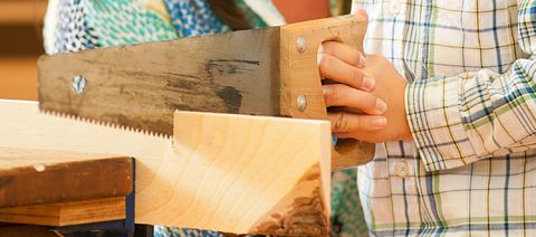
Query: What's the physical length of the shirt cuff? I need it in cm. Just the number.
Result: 9
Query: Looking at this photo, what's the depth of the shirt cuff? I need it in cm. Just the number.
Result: 164
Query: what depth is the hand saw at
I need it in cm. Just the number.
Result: 144
